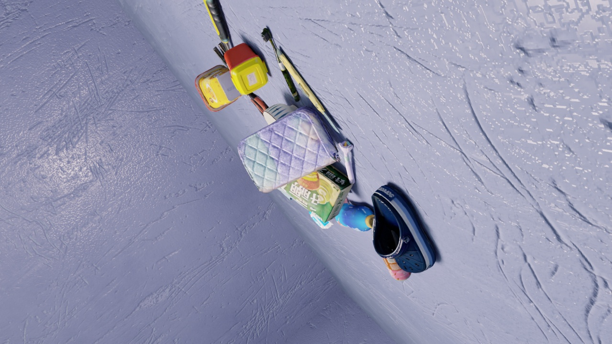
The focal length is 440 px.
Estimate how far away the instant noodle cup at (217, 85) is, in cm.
124.5
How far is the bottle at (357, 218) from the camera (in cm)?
111.0
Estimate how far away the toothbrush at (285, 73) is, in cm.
86.3
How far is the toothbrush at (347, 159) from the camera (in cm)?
94.1
